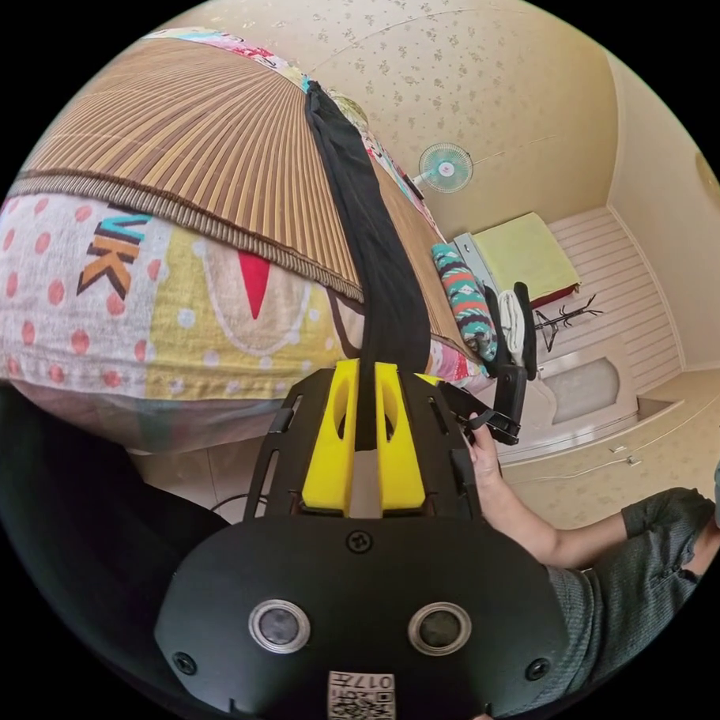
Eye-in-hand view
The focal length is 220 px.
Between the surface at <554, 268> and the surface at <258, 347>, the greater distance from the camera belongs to the surface at <554, 268>.
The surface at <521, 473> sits 1.30 m from the camera.
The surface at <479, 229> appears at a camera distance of 2.21 m.
